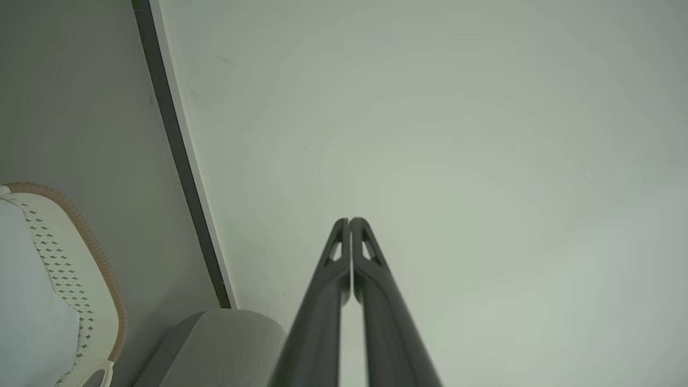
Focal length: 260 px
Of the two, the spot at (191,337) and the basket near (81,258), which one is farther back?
The spot at (191,337), by depth.

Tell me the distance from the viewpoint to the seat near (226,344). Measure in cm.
Roughly 61.7 cm from the viewpoint.

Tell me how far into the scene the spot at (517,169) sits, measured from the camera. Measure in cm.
70.5 cm, roughly.

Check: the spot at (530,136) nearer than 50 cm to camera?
No

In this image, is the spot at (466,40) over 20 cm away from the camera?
Yes

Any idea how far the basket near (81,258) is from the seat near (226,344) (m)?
Somewhere around 0.384 m.

